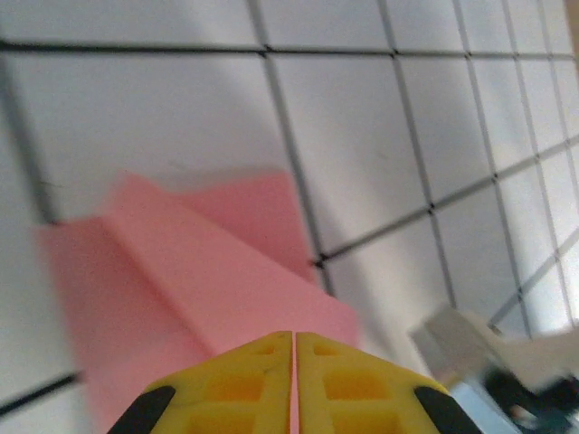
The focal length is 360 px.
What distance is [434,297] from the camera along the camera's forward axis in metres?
0.224

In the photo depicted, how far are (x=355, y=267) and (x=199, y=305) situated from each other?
0.282 ft

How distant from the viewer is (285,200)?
0.161 meters

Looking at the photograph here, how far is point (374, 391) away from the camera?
7.1 centimetres

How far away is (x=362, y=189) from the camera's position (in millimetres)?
192

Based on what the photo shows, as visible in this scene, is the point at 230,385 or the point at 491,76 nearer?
the point at 230,385

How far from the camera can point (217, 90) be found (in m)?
0.145

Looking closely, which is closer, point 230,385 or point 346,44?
point 230,385

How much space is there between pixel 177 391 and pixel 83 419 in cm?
6.9

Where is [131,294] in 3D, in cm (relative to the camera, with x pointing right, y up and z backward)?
(-5.2, -2.5, -11.9)

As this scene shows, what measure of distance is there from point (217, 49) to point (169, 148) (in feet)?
0.161

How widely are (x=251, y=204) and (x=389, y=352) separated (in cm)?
11.4

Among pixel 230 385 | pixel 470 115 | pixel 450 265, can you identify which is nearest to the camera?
pixel 230 385

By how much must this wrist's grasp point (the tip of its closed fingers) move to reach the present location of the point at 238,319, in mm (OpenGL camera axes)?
(-21, -5, -46)

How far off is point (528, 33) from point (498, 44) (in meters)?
0.083

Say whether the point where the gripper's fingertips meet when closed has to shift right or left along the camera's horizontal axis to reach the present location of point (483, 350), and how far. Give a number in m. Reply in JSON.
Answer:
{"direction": "right", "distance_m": 0.069}

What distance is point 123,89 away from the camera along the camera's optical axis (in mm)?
124

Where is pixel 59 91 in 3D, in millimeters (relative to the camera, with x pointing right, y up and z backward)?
(-72, 40, -112)

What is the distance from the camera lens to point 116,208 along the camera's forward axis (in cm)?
11.9

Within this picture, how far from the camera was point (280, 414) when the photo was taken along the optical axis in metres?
0.057

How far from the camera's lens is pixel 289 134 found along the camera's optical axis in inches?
6.53

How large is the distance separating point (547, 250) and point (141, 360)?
37.6 cm

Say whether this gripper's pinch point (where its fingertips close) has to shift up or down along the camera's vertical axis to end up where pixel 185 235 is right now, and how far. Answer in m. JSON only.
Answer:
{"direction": "up", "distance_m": 0.028}

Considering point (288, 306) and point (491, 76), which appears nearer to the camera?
point (288, 306)

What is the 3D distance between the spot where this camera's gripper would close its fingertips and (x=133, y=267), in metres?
0.062

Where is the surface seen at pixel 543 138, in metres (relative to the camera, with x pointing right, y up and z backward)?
(0.261, 0.082, -0.362)

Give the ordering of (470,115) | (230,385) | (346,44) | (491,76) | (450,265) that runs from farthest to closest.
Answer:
(491,76) > (470,115) > (450,265) > (346,44) > (230,385)
